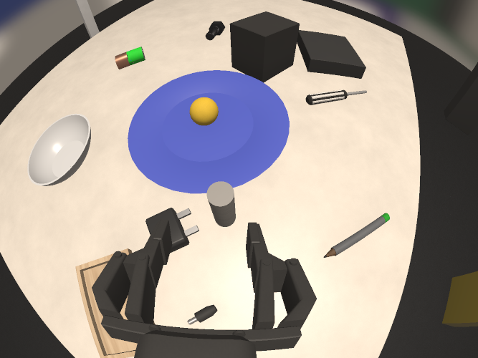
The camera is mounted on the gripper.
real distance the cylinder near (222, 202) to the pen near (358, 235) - 0.160 m.
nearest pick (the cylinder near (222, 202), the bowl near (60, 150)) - The cylinder.
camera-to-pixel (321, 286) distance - 0.214 m.
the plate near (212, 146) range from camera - 0.294 m.
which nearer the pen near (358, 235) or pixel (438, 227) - The pen near (358, 235).
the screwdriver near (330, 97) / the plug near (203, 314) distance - 0.348 m.
